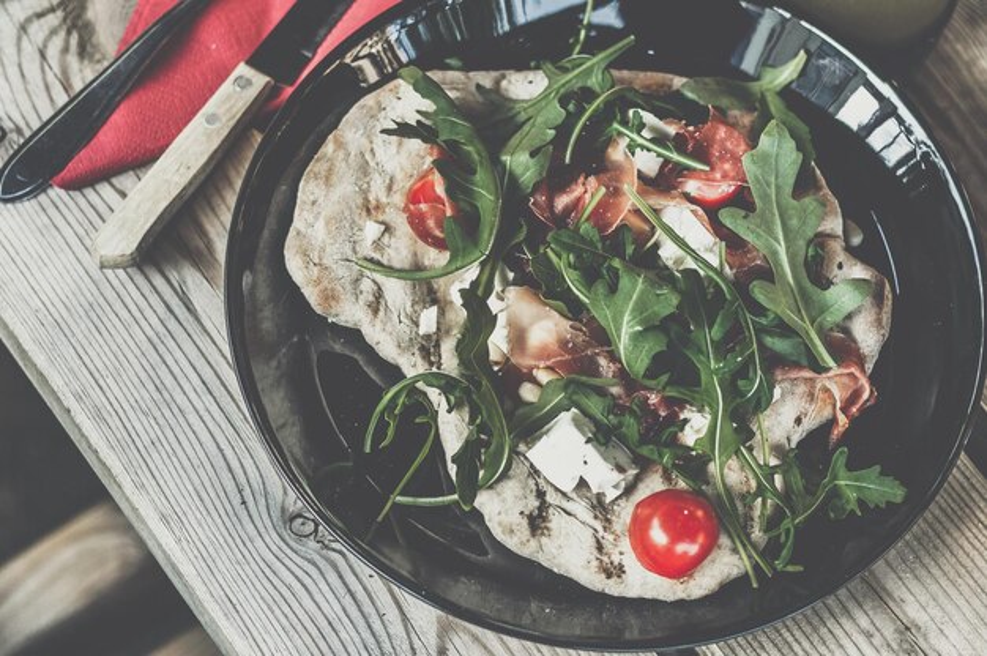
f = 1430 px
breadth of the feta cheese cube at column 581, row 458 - 1.0 in
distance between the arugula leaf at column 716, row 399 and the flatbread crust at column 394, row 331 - 4.7 in
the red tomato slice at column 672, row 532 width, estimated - 1.2 in
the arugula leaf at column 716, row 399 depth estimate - 19.2 in
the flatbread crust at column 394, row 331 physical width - 6.2 in
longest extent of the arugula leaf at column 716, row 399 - 4.3 in
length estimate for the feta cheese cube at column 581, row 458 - 1.5 in
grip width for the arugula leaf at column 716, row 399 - 1.0 in
